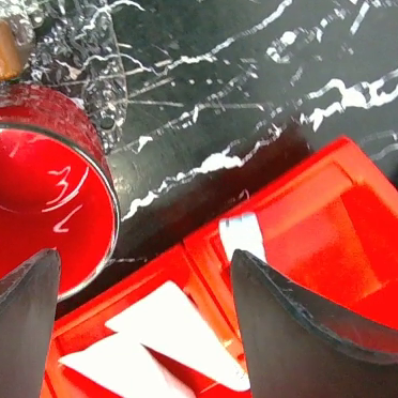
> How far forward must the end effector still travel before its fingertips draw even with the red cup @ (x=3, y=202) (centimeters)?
7.6 cm
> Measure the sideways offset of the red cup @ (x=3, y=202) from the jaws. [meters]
left by 0.083 m
